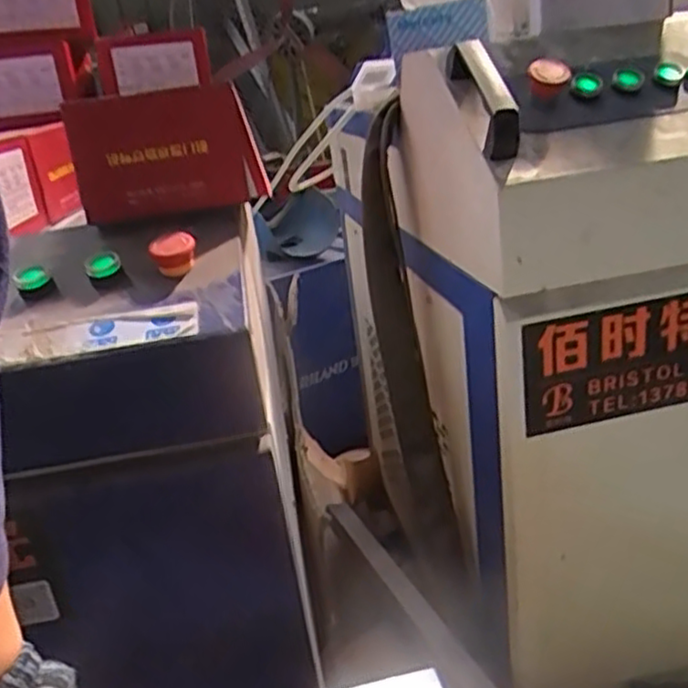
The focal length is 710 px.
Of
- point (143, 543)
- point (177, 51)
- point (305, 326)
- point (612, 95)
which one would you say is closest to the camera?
point (143, 543)

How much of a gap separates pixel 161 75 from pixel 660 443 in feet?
2.564

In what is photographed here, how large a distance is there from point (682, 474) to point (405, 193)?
44.3 centimetres

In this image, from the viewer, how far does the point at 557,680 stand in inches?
30.46

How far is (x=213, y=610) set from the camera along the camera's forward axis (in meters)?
0.594

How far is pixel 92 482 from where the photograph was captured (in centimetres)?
55.1

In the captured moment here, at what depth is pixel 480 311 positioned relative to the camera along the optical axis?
2.232 ft

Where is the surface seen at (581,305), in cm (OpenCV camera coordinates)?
(21.7, -3.5, 64.3)

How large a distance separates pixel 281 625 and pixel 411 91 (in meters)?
0.565

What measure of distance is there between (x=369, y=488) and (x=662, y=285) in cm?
88.3

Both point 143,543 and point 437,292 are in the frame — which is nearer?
point 143,543

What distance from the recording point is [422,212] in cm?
82.0

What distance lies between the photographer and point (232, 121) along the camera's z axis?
0.616 metres

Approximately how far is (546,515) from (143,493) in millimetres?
401

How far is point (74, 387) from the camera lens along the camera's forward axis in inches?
20.74

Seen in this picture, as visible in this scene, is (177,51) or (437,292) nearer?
(437,292)

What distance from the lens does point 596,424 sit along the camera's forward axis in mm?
685

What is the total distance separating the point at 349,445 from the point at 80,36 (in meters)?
0.959

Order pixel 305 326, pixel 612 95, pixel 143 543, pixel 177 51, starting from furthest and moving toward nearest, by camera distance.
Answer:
pixel 305 326, pixel 177 51, pixel 612 95, pixel 143 543

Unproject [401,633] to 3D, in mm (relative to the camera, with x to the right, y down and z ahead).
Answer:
(77, 386, 939)

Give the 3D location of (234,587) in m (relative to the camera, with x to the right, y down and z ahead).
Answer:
(-0.093, 0.205, 0.595)

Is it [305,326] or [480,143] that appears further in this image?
[305,326]

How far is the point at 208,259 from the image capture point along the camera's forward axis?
58.9cm
